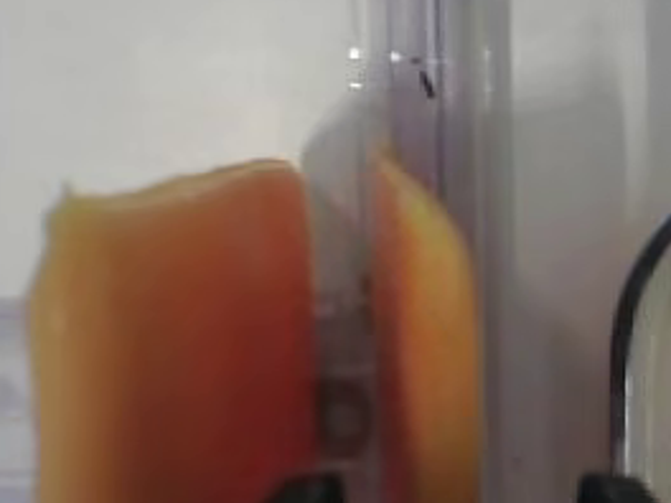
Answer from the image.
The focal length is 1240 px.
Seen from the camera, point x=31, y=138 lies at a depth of 19.0 cm.
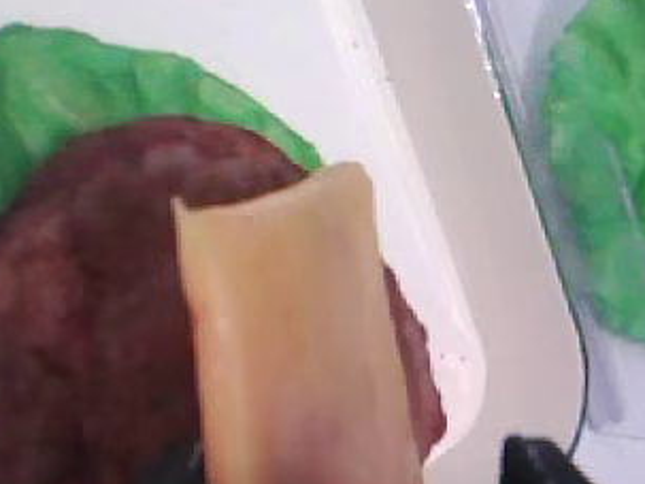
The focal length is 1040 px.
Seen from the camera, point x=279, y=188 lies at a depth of 17.0 cm.
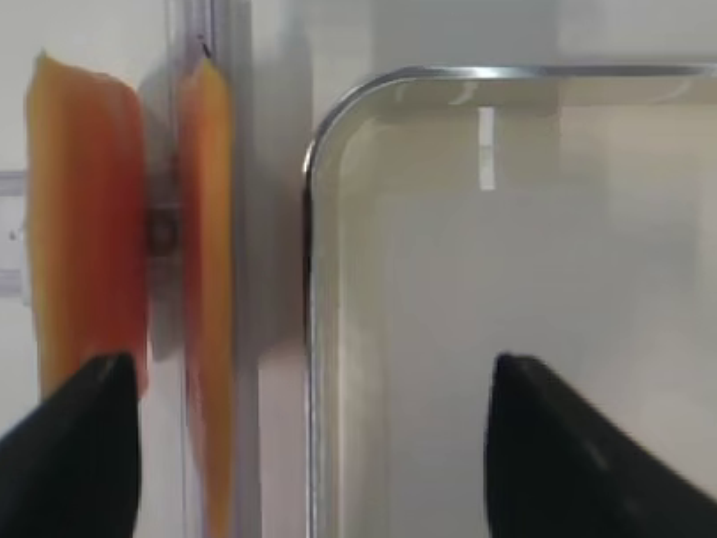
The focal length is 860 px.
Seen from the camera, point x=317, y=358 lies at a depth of 25.0 cm.
